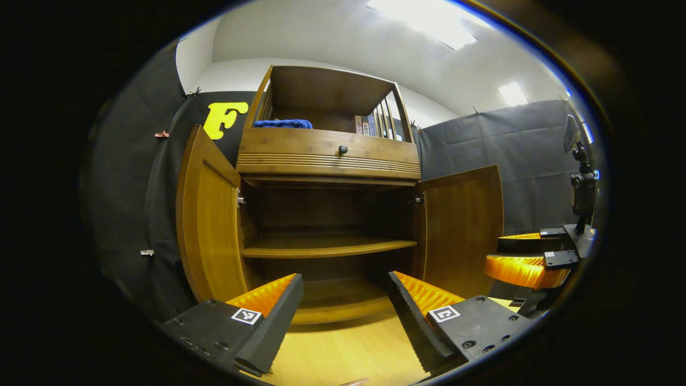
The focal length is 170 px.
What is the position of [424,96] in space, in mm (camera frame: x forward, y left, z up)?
(1961, -1261, 1685)

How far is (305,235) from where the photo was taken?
2.501ft

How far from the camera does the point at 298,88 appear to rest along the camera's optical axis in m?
0.68

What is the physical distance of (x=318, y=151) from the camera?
0.46 m

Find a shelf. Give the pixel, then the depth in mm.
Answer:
(327, 246), 513 mm

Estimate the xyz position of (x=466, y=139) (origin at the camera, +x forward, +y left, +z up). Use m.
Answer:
(1.005, -0.973, 0.489)

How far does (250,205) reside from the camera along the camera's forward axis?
0.51m

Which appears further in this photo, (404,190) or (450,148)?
(450,148)

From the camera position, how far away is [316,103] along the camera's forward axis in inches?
31.76

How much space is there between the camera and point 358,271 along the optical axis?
823mm

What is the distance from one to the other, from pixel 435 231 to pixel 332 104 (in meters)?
0.86

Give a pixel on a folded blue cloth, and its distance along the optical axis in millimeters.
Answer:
[283, 123], 481 millimeters

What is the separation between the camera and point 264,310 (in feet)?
0.26

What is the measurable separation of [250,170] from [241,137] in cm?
12.5

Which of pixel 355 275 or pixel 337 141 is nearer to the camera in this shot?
pixel 337 141

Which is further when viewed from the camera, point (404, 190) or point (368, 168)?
point (404, 190)

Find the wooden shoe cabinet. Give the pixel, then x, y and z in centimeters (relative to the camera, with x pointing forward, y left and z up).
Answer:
[328, 161], at (45.8, 3.5, 10.6)

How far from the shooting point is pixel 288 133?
443mm

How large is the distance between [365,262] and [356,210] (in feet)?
1.05

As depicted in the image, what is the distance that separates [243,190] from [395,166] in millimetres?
459
